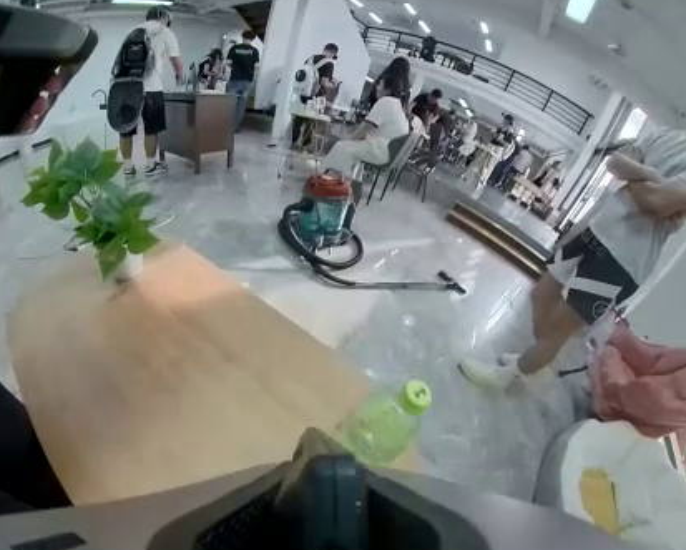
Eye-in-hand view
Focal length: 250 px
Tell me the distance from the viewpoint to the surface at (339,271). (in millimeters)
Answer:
Approx. 1561 mm
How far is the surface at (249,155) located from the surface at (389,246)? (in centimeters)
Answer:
Approx. 240.2 cm
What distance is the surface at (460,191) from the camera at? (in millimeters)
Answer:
Approx. 3572 mm
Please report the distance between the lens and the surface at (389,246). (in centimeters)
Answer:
Approx. 204.0 cm
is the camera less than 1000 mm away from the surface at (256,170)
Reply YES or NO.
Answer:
NO
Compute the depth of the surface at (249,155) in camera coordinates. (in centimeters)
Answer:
Approx. 319.7 cm
